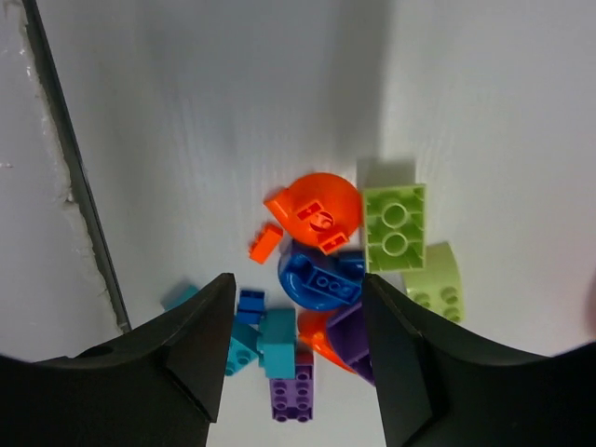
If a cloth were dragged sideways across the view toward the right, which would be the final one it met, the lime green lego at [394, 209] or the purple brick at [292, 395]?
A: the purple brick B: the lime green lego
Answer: B
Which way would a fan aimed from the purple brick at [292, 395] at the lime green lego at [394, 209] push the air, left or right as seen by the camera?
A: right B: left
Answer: A
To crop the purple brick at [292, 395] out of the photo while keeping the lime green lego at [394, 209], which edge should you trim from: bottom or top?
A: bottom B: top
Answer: A
